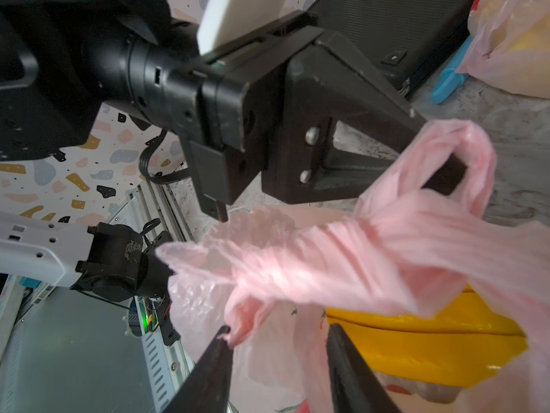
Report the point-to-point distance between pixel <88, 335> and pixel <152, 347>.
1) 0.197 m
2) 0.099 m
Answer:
1)
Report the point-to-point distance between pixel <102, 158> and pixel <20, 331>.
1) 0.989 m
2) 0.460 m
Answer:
2)
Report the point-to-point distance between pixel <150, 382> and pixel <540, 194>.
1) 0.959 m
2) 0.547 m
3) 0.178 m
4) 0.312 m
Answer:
2)
